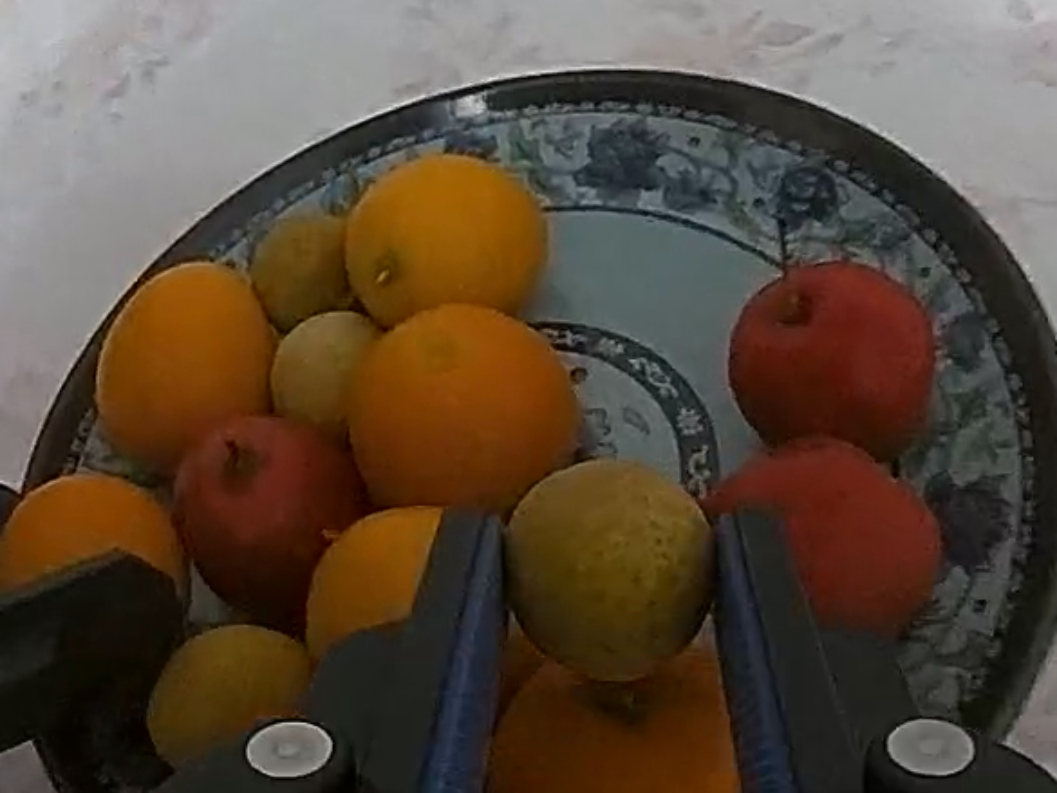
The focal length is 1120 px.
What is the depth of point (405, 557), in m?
0.140
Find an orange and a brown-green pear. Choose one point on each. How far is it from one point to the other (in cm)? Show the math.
Orange: at (615, 783), depth ≈ 11.4 cm
Brown-green pear: at (609, 568), depth ≈ 11.2 cm
Difference across the image ≈ 2.6 cm
Depth difference = 11.4 − 11.2 = 0.2 cm
Distance = √(difference across the image² + depth difference²) = √(2.6² + 0.2²) = 2.6 cm
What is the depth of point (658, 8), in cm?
28.2
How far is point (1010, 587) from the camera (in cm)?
14.0
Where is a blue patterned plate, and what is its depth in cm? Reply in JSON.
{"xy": [996, 304], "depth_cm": 17.1}
